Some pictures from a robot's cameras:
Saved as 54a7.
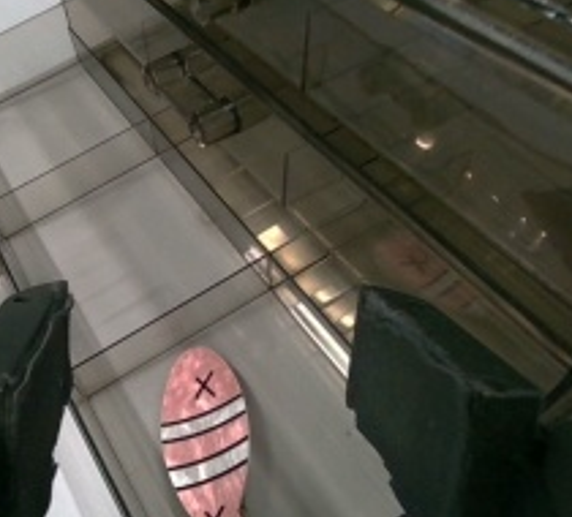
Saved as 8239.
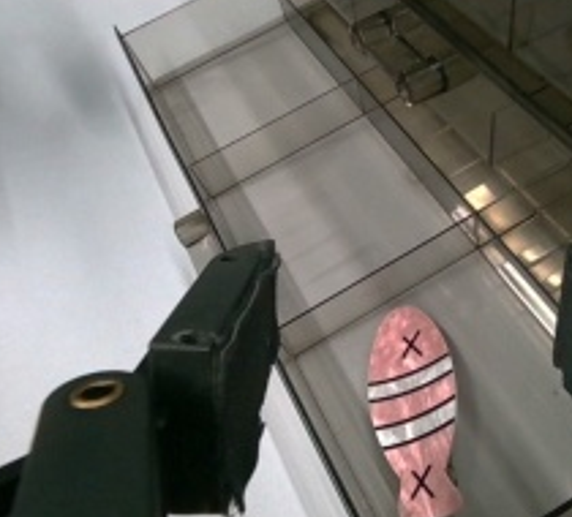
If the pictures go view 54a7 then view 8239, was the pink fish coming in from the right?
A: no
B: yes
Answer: A
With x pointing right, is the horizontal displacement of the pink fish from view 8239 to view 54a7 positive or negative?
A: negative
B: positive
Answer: A
